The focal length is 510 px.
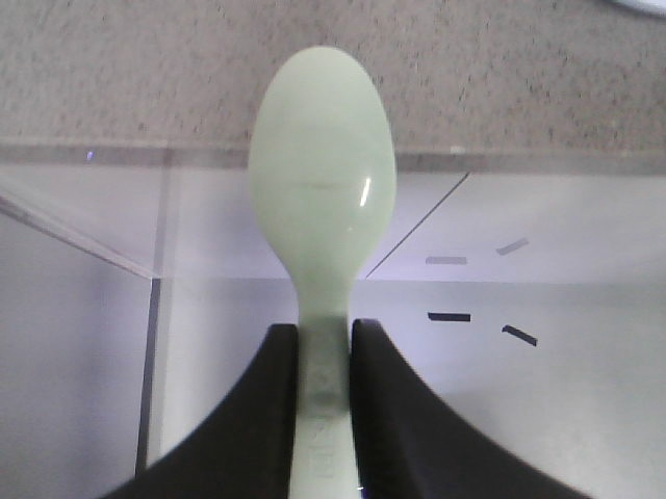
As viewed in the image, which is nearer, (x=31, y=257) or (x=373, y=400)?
(x=373, y=400)

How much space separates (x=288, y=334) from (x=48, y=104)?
0.281m

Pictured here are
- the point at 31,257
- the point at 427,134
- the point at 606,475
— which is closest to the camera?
the point at 427,134

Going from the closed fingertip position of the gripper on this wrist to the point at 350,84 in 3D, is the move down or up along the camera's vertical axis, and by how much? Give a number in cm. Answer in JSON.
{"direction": "up", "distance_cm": 6.8}

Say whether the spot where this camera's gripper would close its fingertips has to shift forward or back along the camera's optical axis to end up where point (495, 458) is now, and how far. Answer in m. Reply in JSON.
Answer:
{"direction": "back", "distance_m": 0.054}

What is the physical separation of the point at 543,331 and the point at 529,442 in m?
0.222

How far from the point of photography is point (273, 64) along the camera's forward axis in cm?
33.3

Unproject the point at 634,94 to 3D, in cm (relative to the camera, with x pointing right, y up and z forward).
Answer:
(19.9, 8.5, 32.8)

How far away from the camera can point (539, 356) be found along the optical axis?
1.061 m

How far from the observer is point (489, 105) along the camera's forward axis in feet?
1.051

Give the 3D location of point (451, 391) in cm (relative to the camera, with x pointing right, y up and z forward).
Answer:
(26.7, -33.6, 105.6)

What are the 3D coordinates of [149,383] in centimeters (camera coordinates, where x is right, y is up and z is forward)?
(-34.7, -31.7, 105.0)

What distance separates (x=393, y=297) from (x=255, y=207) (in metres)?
0.967

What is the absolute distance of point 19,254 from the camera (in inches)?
20.85

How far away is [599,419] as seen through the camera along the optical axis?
1.041m

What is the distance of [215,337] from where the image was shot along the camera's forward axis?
3.508 feet

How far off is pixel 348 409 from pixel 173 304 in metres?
1.025

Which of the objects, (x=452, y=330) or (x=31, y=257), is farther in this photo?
(x=452, y=330)

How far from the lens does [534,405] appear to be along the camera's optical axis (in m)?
1.046

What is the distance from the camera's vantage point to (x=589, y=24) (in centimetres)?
34.6

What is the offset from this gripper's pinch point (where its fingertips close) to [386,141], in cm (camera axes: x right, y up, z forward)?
(1.7, 5.3, 1.5)

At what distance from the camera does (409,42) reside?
0.336 m

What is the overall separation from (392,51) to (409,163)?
0.245ft

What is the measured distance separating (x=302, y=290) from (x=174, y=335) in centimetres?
101.4

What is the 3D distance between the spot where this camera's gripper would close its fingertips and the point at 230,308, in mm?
992

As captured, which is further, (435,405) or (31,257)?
(31,257)

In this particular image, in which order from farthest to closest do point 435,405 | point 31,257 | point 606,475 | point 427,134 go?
point 606,475 → point 31,257 → point 427,134 → point 435,405
